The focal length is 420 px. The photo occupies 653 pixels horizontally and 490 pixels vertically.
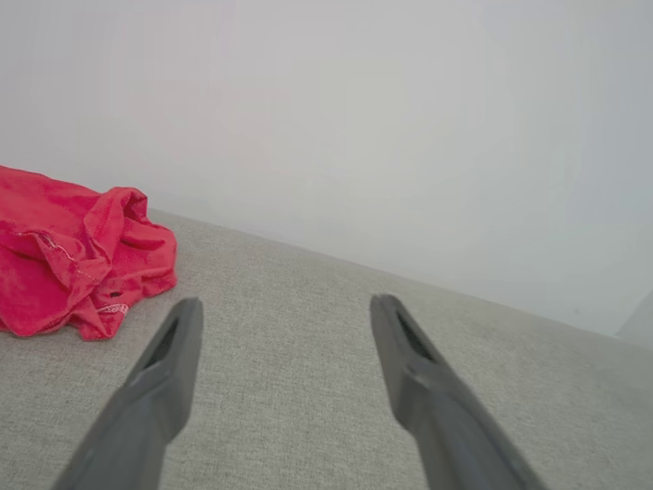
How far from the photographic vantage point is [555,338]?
48.0 centimetres

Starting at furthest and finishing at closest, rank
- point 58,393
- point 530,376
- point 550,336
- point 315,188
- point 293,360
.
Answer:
point 315,188, point 550,336, point 530,376, point 293,360, point 58,393

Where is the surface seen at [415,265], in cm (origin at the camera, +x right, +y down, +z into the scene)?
(14.4, 3.3, 70.6)

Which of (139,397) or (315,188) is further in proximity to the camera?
(315,188)

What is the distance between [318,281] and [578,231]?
50.3 centimetres

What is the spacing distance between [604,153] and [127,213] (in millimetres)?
657

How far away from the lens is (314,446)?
0.254m

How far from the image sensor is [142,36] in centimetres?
50.6

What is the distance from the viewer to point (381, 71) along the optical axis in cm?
55.5

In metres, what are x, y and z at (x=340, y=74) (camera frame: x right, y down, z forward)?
(0.017, -0.222, 0.551)

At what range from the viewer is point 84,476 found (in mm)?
59

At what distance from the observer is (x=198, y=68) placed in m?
0.531

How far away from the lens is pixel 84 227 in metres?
0.318

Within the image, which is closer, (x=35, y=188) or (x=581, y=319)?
(x=35, y=188)

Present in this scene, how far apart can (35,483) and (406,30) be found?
57.0cm

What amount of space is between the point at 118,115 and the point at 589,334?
25.89 inches

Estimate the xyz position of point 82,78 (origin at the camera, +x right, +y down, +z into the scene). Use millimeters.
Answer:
(-318, -218, 522)

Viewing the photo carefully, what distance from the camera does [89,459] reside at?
0.201 ft

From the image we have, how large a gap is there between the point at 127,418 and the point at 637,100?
2.459 ft

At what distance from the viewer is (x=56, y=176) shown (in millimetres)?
580

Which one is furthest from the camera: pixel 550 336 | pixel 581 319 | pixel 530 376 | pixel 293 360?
pixel 581 319

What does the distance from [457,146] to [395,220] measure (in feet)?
0.453

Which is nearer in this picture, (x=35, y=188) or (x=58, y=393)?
(x=58, y=393)
